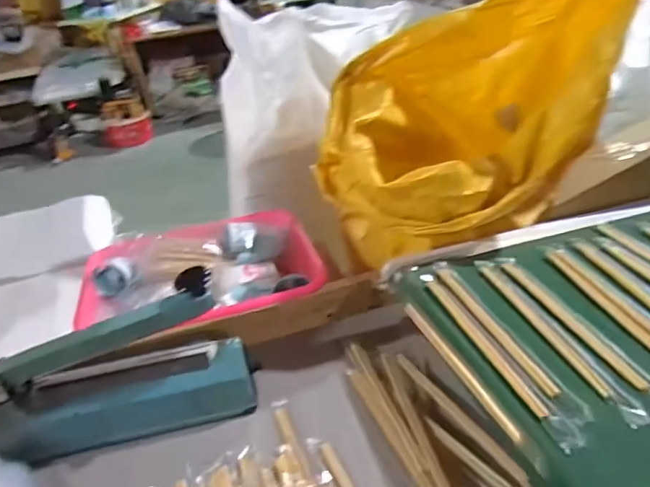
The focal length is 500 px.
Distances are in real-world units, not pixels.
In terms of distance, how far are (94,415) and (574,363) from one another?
1.735ft

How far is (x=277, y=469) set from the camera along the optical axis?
0.526 m

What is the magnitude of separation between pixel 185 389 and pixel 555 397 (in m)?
0.384

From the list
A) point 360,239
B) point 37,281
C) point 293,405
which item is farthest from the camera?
point 37,281

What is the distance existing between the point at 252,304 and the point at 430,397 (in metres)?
0.270

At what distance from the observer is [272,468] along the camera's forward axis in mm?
526

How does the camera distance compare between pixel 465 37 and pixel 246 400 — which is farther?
pixel 465 37

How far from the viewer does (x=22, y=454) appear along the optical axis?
0.547 m

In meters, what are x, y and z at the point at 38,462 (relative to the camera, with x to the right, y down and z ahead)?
(-0.332, 0.253, 0.555)

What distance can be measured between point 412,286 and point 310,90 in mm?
546

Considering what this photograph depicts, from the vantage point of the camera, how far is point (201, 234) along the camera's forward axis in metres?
0.822

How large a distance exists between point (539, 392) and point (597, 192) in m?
0.364

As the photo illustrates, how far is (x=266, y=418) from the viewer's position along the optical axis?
597 mm

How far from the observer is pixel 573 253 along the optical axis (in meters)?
0.643

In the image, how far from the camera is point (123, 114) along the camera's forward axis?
2.628 metres

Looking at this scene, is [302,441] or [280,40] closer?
[302,441]

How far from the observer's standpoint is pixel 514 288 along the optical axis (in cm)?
59.3

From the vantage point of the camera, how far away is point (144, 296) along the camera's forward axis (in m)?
0.789

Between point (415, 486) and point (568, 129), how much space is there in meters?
0.457

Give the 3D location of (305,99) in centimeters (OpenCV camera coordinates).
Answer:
(-4.1, -29.2, 101.1)

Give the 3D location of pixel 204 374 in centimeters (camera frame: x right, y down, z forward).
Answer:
(-14.3, 15.4, 57.7)

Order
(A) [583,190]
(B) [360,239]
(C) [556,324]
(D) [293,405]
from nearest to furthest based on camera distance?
(C) [556,324]
(D) [293,405]
(A) [583,190]
(B) [360,239]
